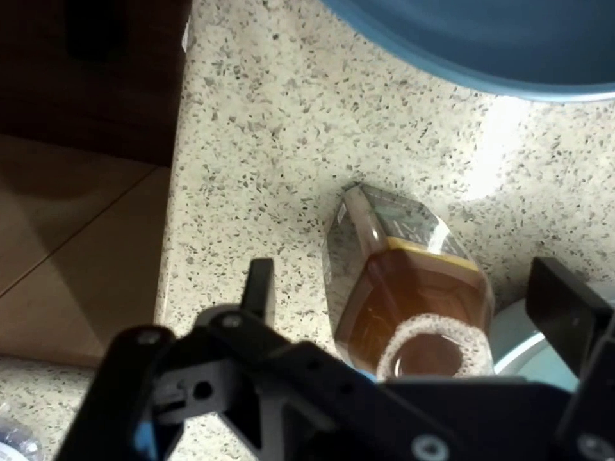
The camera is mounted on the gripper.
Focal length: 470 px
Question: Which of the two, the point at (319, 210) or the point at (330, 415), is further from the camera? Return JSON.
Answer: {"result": "point at (319, 210)"}

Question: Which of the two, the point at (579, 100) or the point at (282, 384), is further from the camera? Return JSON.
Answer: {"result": "point at (579, 100)"}

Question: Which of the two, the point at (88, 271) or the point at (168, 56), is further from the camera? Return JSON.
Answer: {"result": "point at (168, 56)"}

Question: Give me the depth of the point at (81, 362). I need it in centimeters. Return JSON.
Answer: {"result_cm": 41.0}

